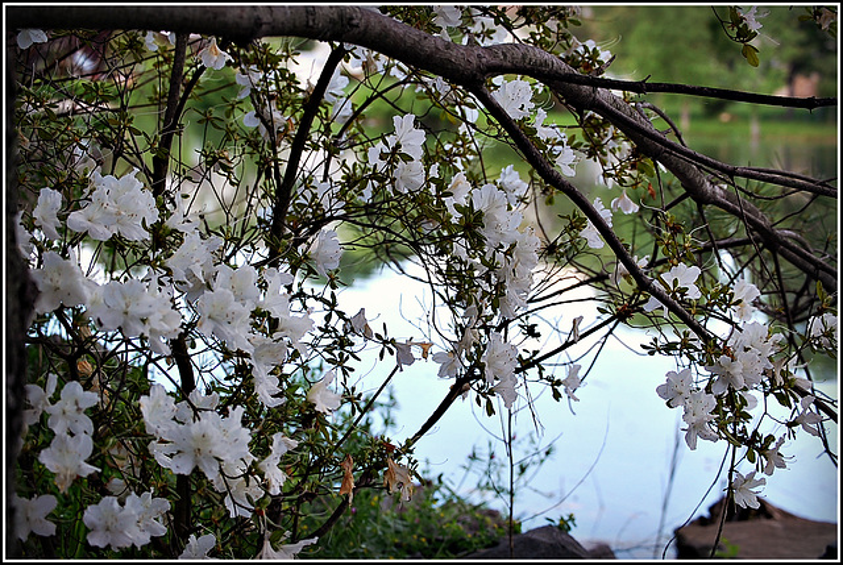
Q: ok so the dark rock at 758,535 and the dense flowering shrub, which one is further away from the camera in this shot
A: the dark rock
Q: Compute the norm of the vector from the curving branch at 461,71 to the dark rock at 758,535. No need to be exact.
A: 2.5 m
